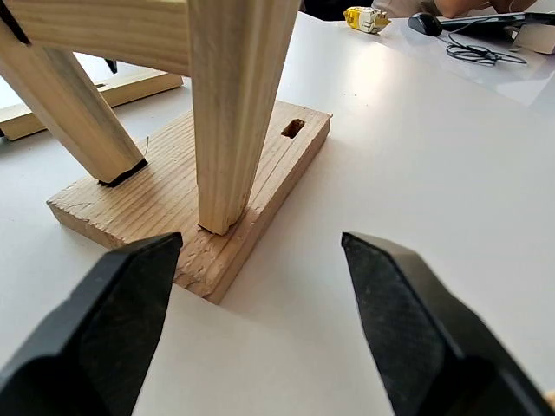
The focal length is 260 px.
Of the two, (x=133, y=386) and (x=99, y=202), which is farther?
(x=99, y=202)

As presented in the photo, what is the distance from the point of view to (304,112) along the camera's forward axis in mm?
276

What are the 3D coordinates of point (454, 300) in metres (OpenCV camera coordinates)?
(0.040, 0.017, 0.058)

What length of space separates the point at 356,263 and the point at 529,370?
15.2 cm

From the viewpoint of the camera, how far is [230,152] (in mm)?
107

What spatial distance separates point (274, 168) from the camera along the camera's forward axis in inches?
8.10

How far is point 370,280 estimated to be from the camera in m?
0.079

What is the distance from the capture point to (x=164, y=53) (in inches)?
3.75

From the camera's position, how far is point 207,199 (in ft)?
0.448

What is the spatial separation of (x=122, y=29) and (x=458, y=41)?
0.827 metres

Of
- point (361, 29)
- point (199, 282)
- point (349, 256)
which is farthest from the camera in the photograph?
point (361, 29)

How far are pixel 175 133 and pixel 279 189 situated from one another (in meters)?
0.117

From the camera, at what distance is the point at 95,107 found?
159 millimetres

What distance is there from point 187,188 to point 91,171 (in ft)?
0.212

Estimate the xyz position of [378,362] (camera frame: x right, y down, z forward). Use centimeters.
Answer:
(3.0, 4.0, 7.5)

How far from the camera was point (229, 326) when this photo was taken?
0.480 feet

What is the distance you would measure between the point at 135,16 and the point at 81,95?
87 mm

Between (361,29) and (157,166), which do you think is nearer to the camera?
(157,166)

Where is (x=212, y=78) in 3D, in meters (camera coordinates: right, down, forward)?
(-0.020, -0.047, 0.085)

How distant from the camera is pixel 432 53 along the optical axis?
55.1 cm

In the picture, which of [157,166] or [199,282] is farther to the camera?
[157,166]

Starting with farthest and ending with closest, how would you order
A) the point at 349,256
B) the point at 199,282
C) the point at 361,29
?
the point at 361,29, the point at 199,282, the point at 349,256

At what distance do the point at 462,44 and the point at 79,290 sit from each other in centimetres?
86.2
